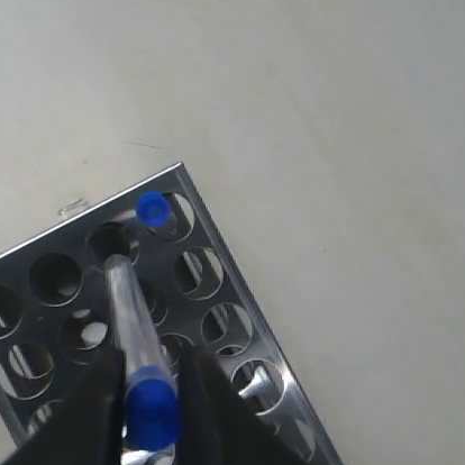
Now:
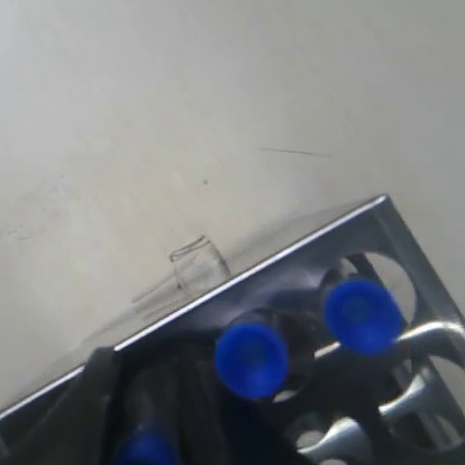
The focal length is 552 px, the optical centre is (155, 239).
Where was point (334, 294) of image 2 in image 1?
[143, 202]
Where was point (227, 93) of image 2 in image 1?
[101, 102]
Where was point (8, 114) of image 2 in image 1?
out of view
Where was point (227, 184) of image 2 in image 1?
[100, 164]
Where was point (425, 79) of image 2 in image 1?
[229, 103]
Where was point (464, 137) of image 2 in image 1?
[252, 142]
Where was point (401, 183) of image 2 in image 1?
[213, 170]
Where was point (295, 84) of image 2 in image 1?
[148, 99]
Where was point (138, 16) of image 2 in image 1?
[40, 41]
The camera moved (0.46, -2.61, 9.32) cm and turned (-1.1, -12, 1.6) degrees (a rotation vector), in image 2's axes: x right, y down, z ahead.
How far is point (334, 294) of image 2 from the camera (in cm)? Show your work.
Same point in image 1: (143, 202)
Lens distortion: small
Corrected for the turn = (143, 202) rotated by (1.1, 12, -1.6) degrees = (259, 189)
Disparity in y = 189 - 294 = -105 px
Pixels from centre = 189 - 239 = -50 px
Depth = (focal length * move down - pixels from centre * move ahead) / disparity = (552 * (-2.61) - (-50) * 9.32) / (-105) = (-1440.72 - (-466)) / (-105) = -974.72 / (-105) = 9.3 cm
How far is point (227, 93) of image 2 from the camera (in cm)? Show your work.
Same point in image 1: (101, 102)
Lens distortion: small
Corrected for the turn = (101, 102) rotated by (1.1, 12, -1.6) degrees = (213, 90)
Disparity in x = 213 - 227 = -14 px
Pixels from centre = 213 - 155 = 58 px
Depth = (focal length * move right - pixels from centre * move ahead) / disparity = (552 * 0.46 - 58 * 9.32) / (-14) = (253.92 - 540.56) / (-14) = -286.64 / (-14) = 20.5 cm
